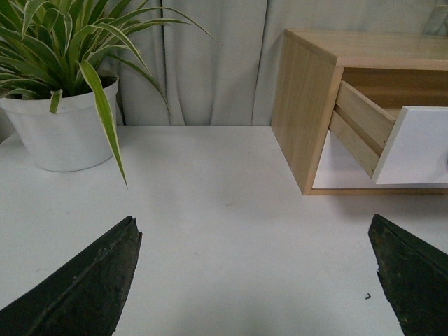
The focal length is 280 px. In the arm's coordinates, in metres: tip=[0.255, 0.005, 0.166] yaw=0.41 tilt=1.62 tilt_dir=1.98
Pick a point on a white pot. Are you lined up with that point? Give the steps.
White pot: pixel (66, 140)
Where the gripper would land if lowered vertically: below the image
Offset right in the image ≈ -0.253 m
Offset up in the image ≈ 0.327 m
Image right, in the arm's axes = (cos(yaw), sin(yaw)) = (cos(0.41), sin(0.41)) = (0.917, 0.399)
Image up, in the arm's axes = (-sin(yaw), cos(yaw)) = (-0.399, 0.917)
Move = offset right × image right + offset up × image up = -0.253 × (0.917, 0.399) + 0.327 × (-0.399, 0.917) = (-0.362, 0.199) m
Goal = tip + move = (0.255, 0.005) + (-0.362, 0.199) = (-0.107, 0.204) m
Distance to move = √((-0.362)² + 0.199²) = 0.413 m
Lined up (within 0.02 m)? 0.413 ≥ 0.02, so no
